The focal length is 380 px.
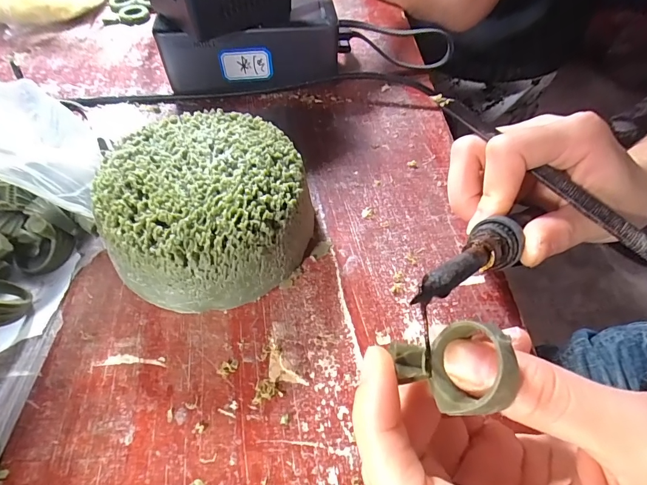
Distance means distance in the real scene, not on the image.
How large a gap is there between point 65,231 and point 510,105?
2.029ft

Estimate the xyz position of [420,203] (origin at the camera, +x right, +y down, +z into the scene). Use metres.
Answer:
(0.060, -0.024, 0.235)

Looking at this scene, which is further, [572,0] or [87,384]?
[572,0]

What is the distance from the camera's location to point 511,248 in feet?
0.516

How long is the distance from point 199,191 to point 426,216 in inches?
5.14

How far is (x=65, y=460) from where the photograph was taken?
0.152 meters

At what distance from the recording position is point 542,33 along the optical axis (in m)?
0.516

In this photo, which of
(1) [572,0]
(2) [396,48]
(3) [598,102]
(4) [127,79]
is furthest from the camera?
(3) [598,102]

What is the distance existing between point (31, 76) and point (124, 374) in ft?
0.946

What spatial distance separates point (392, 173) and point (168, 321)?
16.0 cm

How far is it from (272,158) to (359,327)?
0.094 meters

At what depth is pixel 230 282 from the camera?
0.177 m

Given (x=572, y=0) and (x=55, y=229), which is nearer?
(x=55, y=229)

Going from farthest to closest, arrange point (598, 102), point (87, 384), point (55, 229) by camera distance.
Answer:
1. point (598, 102)
2. point (55, 229)
3. point (87, 384)

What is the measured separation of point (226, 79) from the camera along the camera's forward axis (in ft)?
0.951

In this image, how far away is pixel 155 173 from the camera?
18.2 cm

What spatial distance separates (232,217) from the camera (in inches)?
6.56

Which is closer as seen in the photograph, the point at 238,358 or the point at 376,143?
the point at 238,358

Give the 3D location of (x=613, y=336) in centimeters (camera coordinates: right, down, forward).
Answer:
(25.5, 8.3, 33.4)

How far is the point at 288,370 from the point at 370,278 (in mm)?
64

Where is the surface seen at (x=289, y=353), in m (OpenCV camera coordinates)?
(-0.016, 0.052, 0.179)

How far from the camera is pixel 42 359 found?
176mm

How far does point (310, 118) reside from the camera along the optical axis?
28.5 cm
